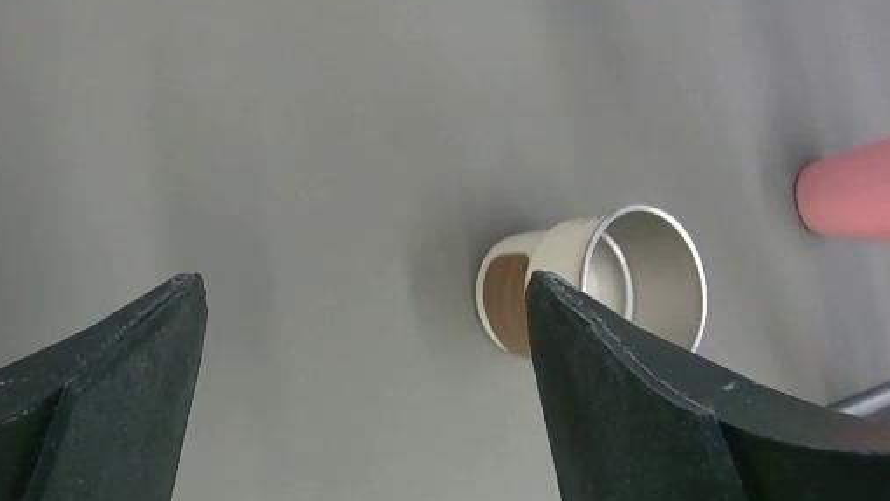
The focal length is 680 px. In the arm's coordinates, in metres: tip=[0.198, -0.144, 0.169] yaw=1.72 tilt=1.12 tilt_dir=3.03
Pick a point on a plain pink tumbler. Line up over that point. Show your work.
Plain pink tumbler: at (852, 192)
Going straight down, the gripper lands at: (194, 307)
Gap right in the image ≈ 0.427 m
Gap up in the image ≈ 0.080 m
Image right, in the arm's axes = (cos(yaw), sin(yaw)) = (cos(1.72), sin(1.72)) = (-0.149, 0.989)
Image up, in the arm's axes = (-sin(yaw), cos(yaw)) = (-0.989, -0.149)
Move = gap right × image right + gap up × image up = 0.427 × (-0.149, 0.989) + 0.080 × (-0.989, -0.149) = (-0.143, 0.410) m
Target = tip + move = (0.198, -0.144) + (-0.143, 0.410) = (0.055, 0.266) m
Length of the move = √((-0.143)² + 0.410²) = 0.434 m
Lined up to begin with (within 0.02 m)? 0.434 ≥ 0.02, so no
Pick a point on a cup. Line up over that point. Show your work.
Cup: at (632, 257)
Going straight down, the gripper lands at: (194, 307)
Gap right in the image ≈ 0.201 m
Gap up in the image ≈ 0.025 m
Image right, in the arm's axes = (cos(yaw), sin(yaw)) = (cos(1.72), sin(1.72)) = (-0.149, 0.989)
Image up, in the arm's axes = (-sin(yaw), cos(yaw)) = (-0.989, -0.149)
Move = gap right × image right + gap up × image up = 0.201 × (-0.149, 0.989) + 0.025 × (-0.989, -0.149) = (-0.055, 0.195) m
Target = tip + move = (0.198, -0.144) + (-0.055, 0.195) = (0.143, 0.051) m
Length of the move = √((-0.055)² + 0.195²) = 0.203 m
Lined up to begin with (within 0.02 m)? 0.203 ≥ 0.02, so no
